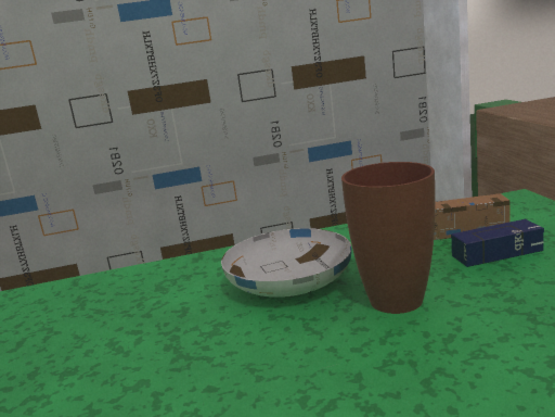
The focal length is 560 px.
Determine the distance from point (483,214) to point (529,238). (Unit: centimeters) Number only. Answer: 6.7
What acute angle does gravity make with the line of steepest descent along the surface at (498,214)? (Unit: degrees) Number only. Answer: 0
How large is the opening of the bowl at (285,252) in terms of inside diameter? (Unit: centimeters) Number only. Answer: 12.6
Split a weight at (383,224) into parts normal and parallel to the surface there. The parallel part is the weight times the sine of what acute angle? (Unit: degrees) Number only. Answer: 87
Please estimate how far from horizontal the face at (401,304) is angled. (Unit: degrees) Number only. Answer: 75
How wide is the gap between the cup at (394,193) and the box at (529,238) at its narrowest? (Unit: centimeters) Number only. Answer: 6.2
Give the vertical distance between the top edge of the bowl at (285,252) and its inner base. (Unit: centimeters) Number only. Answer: 2.6
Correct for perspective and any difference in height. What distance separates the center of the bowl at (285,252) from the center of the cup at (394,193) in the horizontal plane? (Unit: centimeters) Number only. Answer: 11.3
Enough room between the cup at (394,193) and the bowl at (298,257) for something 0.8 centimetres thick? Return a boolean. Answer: True
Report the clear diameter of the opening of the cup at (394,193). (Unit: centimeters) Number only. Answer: 7.1
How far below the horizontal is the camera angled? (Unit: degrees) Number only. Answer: 18
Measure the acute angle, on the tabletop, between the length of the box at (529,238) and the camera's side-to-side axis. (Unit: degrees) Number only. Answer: 11
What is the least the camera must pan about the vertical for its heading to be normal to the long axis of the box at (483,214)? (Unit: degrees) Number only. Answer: 0
